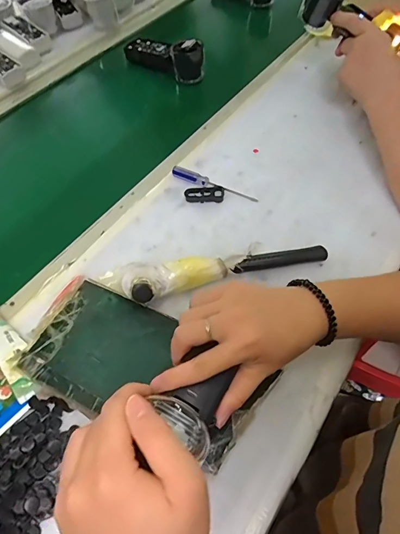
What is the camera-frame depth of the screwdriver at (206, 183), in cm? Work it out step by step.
Opposite edges: (173, 167), (256, 202)
Actual size parallel to the image plane: about 11.7 cm
Size in pixels = sqrt((256 - 173)^2 + (202 - 167)^2) = 90 px
Focal length: about 360 px
Distance = focal length * actual size / size in pixels = 360 * 11.7 / 90 = 46.8 cm
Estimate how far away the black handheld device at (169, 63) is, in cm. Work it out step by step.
Opposite edges: (125, 57), (204, 58)
Actual size parallel to the image plane: about 14.0 cm
Size in pixels = sqrt((204 - 125)^2 + (58 - 57)^2) = 79 px
Distance = focal length * actual size / size in pixels = 360 * 14.0 / 79 = 63.8 cm
